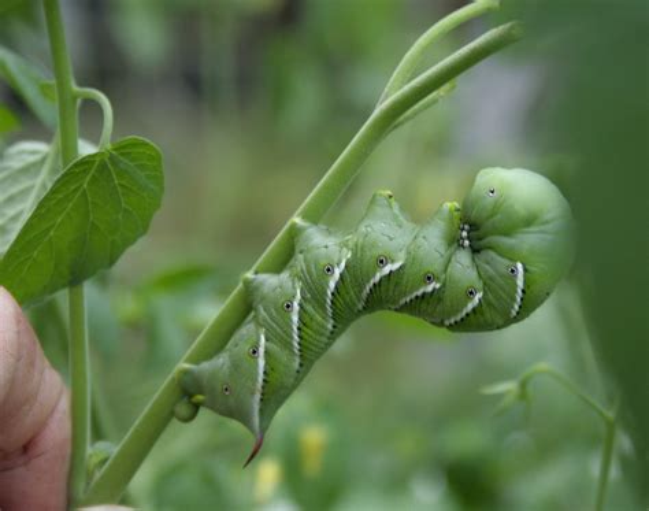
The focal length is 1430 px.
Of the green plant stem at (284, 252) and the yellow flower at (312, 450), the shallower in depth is the green plant stem.
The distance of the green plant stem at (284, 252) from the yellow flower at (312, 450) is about 0.14 m.
